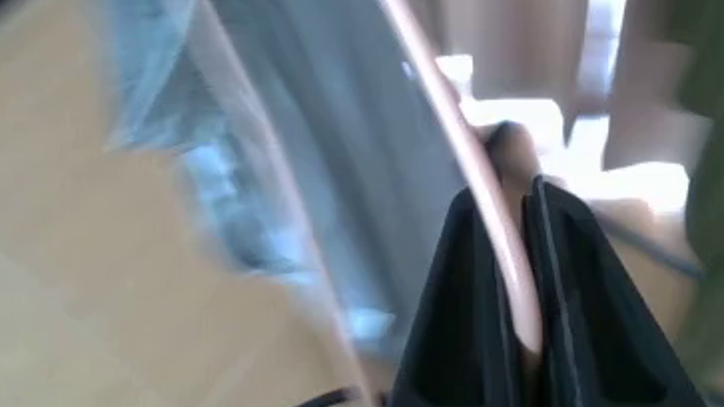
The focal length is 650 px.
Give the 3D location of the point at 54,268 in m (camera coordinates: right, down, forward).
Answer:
(-0.545, 0.119, 1.263)

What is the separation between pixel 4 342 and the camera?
121.7 centimetres

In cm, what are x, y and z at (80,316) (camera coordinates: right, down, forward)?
(-48.0, 19.7, 120.4)

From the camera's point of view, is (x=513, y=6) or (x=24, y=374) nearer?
(x=513, y=6)

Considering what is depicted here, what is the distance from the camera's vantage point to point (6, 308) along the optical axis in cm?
124.9

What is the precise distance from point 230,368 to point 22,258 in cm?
48.3

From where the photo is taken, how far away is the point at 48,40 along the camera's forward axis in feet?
5.022

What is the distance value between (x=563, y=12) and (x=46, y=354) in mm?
1005

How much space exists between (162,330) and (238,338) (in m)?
0.139

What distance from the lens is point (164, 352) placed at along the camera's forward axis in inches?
44.40

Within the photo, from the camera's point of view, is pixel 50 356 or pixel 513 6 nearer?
pixel 513 6

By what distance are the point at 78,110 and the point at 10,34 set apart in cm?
30.1

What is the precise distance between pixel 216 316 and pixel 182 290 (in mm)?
85

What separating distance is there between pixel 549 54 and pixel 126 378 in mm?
846

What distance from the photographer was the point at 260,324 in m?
1.107

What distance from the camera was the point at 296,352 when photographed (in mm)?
1066

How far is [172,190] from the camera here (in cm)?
128.1

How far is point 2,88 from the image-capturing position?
1.499 m

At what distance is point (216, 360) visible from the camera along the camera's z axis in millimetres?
1097

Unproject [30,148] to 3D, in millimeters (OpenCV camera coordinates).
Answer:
(-647, -107, 1406)
